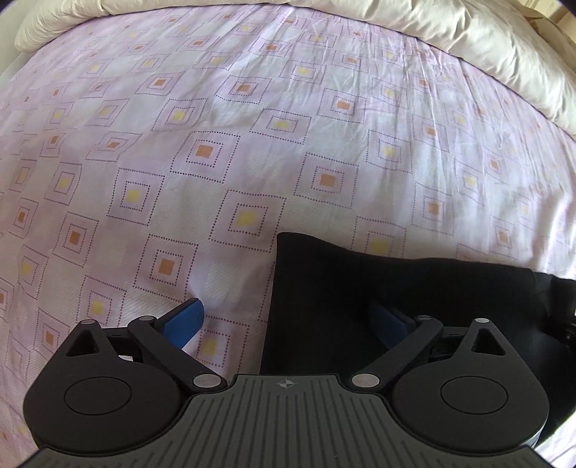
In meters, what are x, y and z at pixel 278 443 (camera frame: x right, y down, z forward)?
(-0.001, 0.040, 0.042)

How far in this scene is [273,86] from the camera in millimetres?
211

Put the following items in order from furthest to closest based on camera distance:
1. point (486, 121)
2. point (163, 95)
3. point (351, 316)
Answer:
point (486, 121) → point (163, 95) → point (351, 316)

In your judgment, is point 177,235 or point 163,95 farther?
point 163,95

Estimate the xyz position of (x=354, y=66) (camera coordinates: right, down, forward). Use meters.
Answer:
(0.074, -0.185, 0.235)

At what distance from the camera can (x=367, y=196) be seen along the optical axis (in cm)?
18.2

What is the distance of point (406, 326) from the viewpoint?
0.332 feet

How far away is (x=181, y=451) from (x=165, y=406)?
0.014m

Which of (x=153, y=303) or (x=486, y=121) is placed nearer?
(x=153, y=303)

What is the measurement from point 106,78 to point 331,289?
1.051ft

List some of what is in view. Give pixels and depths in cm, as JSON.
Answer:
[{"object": "bed sheet", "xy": [215, 172], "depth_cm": 17.8}]

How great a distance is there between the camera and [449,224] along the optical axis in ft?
0.600

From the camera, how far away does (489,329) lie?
7.3 centimetres

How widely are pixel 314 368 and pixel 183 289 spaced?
0.090 metres

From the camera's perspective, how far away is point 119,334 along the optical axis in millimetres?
82

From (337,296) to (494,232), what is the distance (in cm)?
16.7

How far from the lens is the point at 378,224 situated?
0.176 meters

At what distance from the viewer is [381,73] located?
236 millimetres
